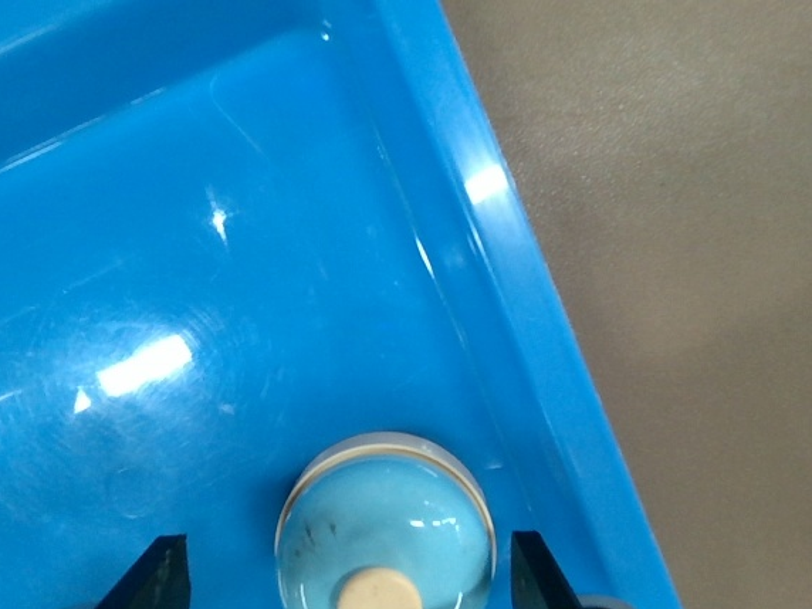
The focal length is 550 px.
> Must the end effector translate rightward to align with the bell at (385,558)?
yes
